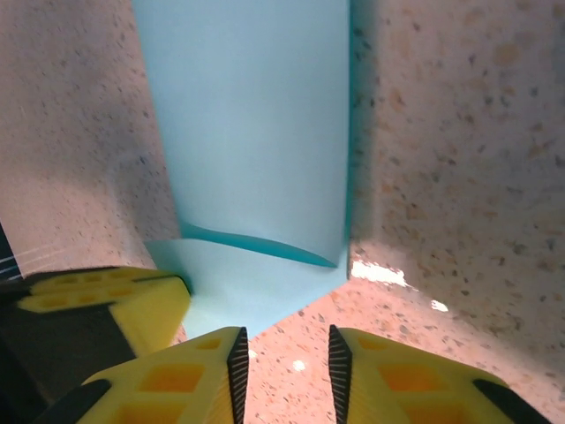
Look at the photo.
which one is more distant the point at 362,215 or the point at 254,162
the point at 254,162
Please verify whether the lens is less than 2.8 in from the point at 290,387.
no
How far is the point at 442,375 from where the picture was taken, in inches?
2.5 in
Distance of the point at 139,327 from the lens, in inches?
5.3 in
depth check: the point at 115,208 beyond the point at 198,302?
yes
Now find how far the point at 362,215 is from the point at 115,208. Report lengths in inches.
7.1 in
